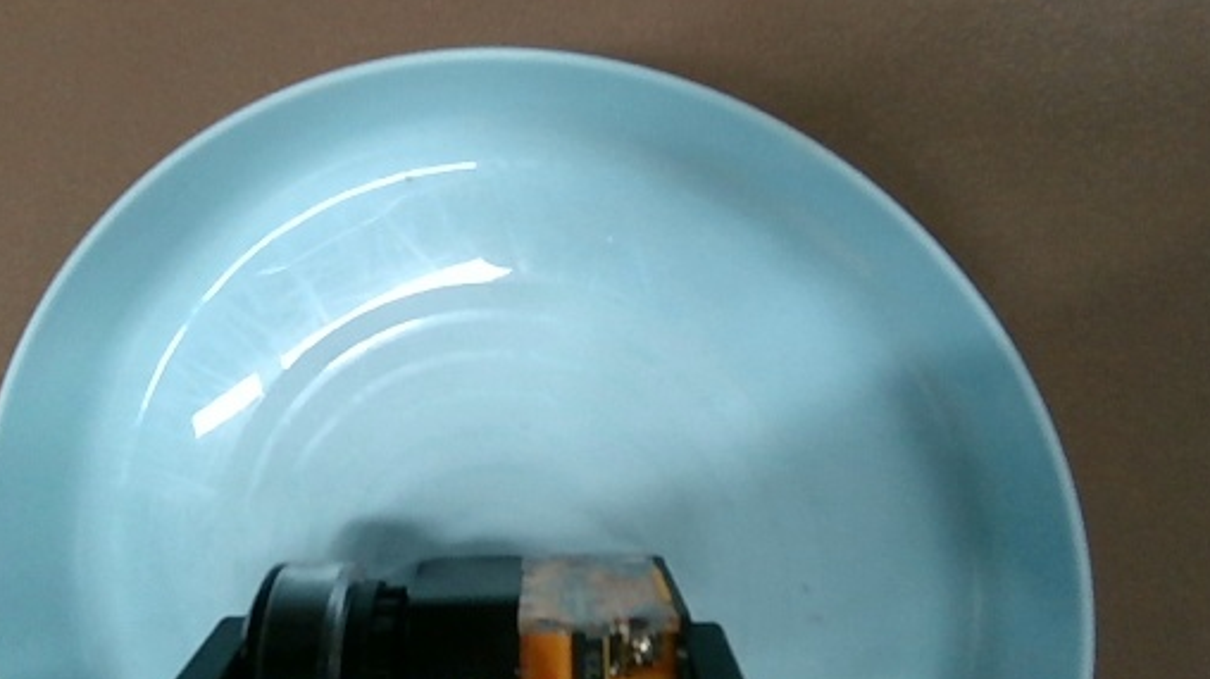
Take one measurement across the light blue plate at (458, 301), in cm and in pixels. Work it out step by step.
Real span ≈ 16.9 cm
Opposite edges: (0, 397), (1054, 434)
Span in the image = √((1054 − 0)² + (434 − 397)²) = 1055 px
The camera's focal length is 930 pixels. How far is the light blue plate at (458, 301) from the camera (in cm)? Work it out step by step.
Depth = focal length × real span ÷ span in the image = 930 × 16.9 ÷ 1055 = 14.9 cm
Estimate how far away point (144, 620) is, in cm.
17.4
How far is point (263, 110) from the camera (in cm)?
14.5
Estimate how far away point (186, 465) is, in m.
0.170
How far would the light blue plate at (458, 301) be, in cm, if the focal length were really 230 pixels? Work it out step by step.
Depth = focal length × real span ÷ span in the image = 230 × 16.9 ÷ 1055 = 3.7 cm
